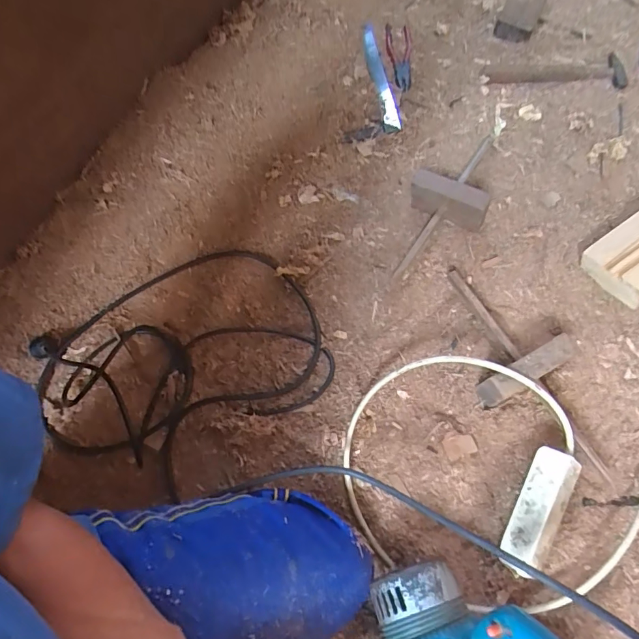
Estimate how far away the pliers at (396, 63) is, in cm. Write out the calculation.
Opposite edges: (403, 25), (405, 92)
True size across the view ≈ 14.6 cm
Size in pixels = √((405 - 403)² + (92 - 25)²) = 67 px
Focal length ≈ 430 px
Depth = focal length × true size / size in pixels = 430 × 14.6 / 67 = 93.7 cm
